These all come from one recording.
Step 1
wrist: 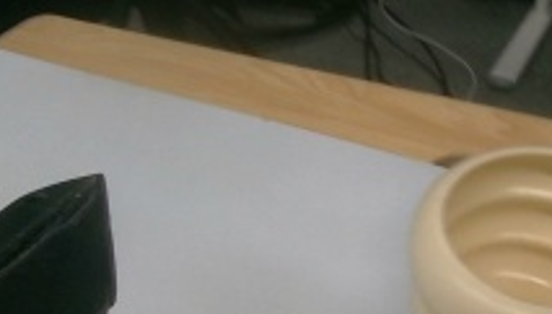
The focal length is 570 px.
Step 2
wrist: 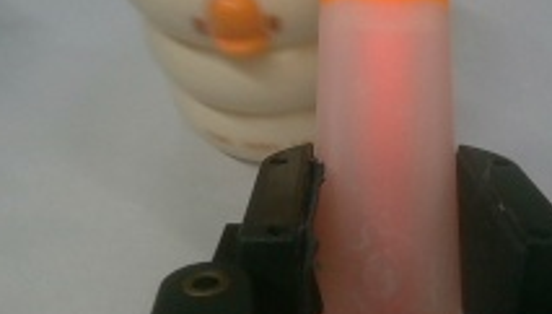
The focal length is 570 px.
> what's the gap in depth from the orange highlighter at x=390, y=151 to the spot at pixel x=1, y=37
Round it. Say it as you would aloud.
twenty-four centimetres
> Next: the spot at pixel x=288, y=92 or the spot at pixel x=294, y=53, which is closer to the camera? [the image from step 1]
the spot at pixel x=288, y=92
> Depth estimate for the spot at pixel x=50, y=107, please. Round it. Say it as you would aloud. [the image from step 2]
twenty-eight centimetres
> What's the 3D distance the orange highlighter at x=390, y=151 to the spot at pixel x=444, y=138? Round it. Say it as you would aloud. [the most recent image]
one centimetre
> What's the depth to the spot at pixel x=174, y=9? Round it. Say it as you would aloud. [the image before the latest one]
one hundred sixty-five centimetres
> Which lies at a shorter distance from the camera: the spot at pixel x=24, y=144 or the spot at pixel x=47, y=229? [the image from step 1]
the spot at pixel x=47, y=229
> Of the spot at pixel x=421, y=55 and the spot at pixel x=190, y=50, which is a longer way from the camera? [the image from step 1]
the spot at pixel x=421, y=55
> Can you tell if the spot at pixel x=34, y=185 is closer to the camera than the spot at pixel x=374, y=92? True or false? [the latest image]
false
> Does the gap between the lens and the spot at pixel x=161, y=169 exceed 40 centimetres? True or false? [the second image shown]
false
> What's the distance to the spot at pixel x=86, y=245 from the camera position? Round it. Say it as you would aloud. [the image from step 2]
twenty-three centimetres
